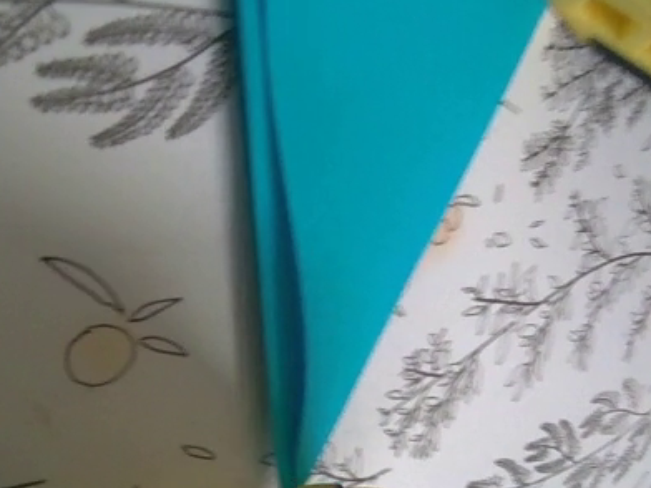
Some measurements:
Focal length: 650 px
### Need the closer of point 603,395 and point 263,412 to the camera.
Point 263,412

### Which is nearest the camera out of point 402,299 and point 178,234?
Point 178,234

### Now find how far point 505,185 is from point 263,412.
~2.6 inches

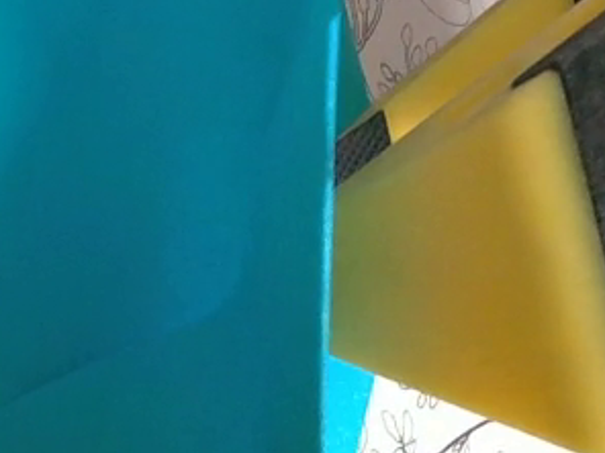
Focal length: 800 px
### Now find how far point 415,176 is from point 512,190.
~0.4 inches

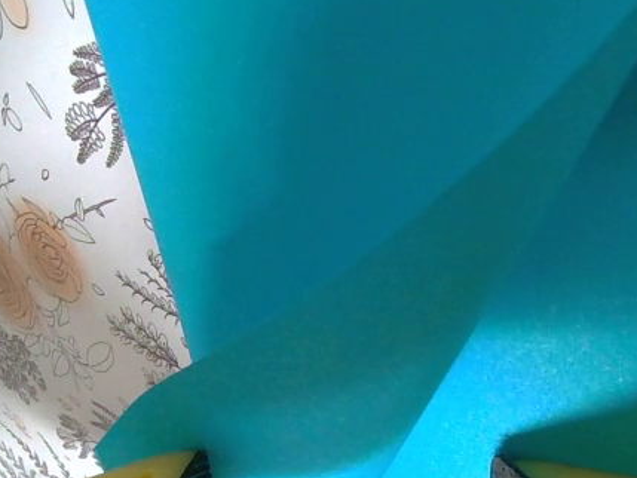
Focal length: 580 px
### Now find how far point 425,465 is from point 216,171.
~2.4 inches

